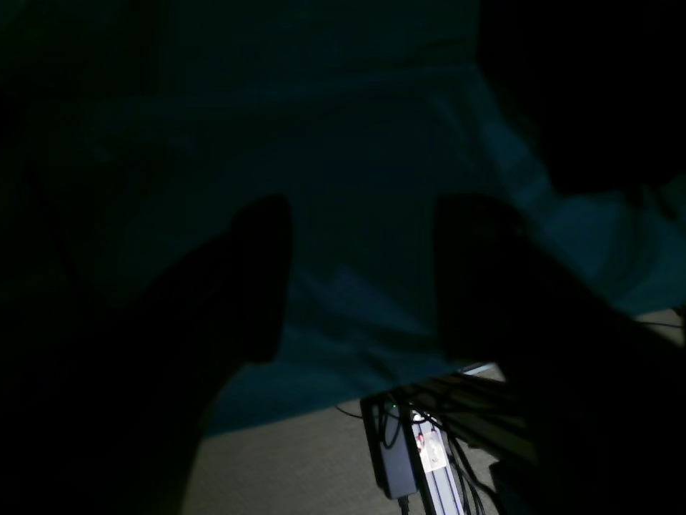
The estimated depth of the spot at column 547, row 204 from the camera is 0.238 m.
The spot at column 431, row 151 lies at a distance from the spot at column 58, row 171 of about 0.221 m.
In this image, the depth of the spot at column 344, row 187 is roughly 0.238 m.
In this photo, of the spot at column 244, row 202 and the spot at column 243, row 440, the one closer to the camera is the spot at column 244, row 202.
